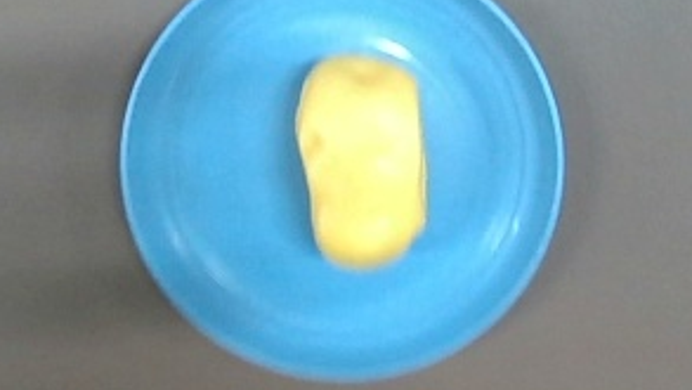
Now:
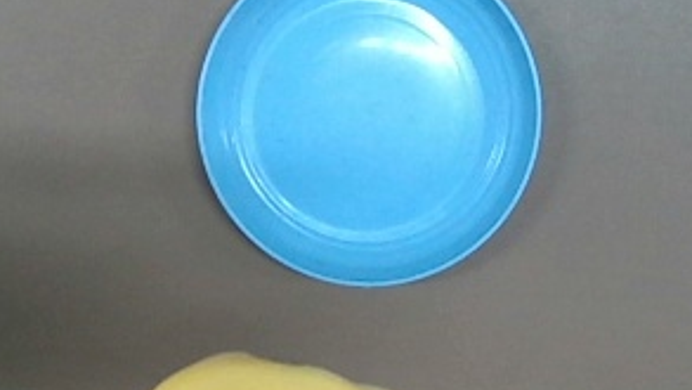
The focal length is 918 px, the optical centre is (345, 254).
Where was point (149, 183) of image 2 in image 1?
[77, 271]
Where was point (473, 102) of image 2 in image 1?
[471, 137]
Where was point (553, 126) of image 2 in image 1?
[576, 154]
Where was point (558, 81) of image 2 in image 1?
[578, 98]
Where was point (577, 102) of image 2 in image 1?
[604, 122]
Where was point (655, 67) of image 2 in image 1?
out of view
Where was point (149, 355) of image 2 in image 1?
out of view
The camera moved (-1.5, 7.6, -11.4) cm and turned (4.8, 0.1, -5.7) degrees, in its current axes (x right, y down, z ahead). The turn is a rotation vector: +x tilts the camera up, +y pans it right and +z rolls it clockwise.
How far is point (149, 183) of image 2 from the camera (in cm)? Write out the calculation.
In image 1: (77, 271)
Lens distortion: small
Without the rotation = (77, 271) rotated by (-4.8, -0.1, 5.7) degrees = (70, 321)
Shift in y = 321 - 183 = 138 px
Pixels from centre = 321 - 254 = 67 px
Depth = (focal length * move down - pixels from centre * move ahead) / shift = (918 * 7.6 - 67 * (-11.4)) / 138 = (6976.8 - (-763.8)) / 138 = 7740.6 / 138 = 56.1 cm
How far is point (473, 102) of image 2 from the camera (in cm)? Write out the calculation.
In image 1: (471, 137)
Lens distortion: small
Without the rotation = (471, 137) rotated by (-4.8, -0.1, 5.7) degrees = (476, 227)
Shift in y = 227 - 102 = 125 px
Pixels from centre = 227 - 254 = -27 px
Depth = (focal length * move down - pixels from centre * move ahead) / shift = (918 * 7.6 - (-27) * (-11.4)) / 125 = (6976.8 - 307.8) / 125 = 6669 / 125 = 53.4 cm
